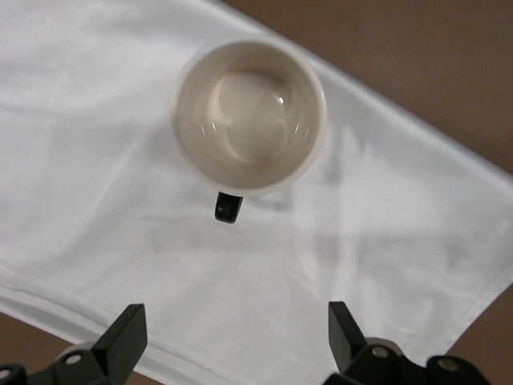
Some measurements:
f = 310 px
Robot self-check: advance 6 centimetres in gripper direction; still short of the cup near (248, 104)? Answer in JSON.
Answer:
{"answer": true}
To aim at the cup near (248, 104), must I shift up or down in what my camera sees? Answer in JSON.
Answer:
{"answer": "up"}
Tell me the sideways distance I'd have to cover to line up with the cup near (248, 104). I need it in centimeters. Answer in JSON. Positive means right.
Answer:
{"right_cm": 0.4}
